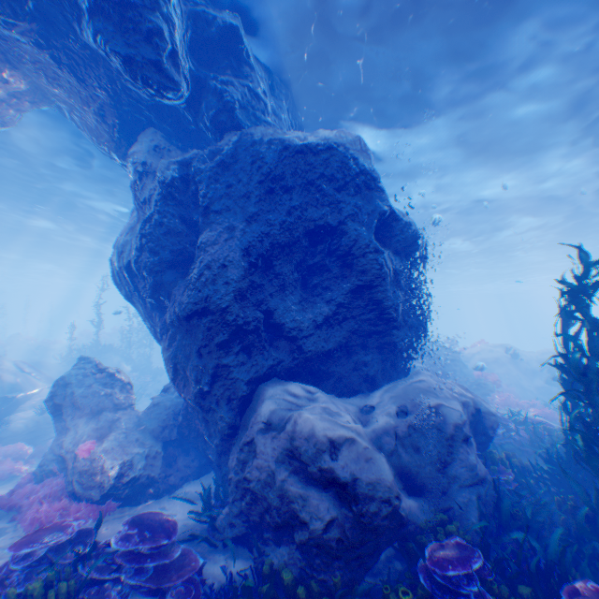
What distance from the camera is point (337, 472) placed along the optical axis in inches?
188

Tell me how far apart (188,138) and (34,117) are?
25.8 feet

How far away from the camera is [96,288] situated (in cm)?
6962

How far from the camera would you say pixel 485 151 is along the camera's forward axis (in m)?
13.8

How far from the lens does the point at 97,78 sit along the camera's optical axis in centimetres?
745

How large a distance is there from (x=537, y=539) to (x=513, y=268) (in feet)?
145

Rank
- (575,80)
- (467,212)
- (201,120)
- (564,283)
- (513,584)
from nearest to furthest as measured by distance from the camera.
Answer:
(513,584) → (564,283) → (201,120) → (575,80) → (467,212)

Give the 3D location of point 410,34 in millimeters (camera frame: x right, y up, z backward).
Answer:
(3075, 7357, -8305)

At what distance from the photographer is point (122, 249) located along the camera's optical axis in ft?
30.5

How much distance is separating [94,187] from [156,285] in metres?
14.3

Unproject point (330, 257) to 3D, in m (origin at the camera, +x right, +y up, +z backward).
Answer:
(0.85, 1.12, -8.08)

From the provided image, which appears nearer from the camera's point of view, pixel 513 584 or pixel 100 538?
pixel 513 584

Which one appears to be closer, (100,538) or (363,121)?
(100,538)

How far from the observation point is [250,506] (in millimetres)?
5695

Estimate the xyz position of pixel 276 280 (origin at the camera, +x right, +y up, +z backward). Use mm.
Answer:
(-592, 495, -7727)

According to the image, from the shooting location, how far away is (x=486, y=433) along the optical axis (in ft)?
25.3

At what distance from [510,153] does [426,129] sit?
4941 millimetres

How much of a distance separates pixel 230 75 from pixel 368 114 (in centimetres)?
591

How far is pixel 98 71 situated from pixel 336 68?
6653 mm

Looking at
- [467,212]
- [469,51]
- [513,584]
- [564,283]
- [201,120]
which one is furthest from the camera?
[467,212]

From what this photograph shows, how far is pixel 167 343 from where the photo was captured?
791 cm

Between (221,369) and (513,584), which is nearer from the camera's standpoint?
(513,584)

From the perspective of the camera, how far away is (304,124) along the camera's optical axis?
39.7 feet
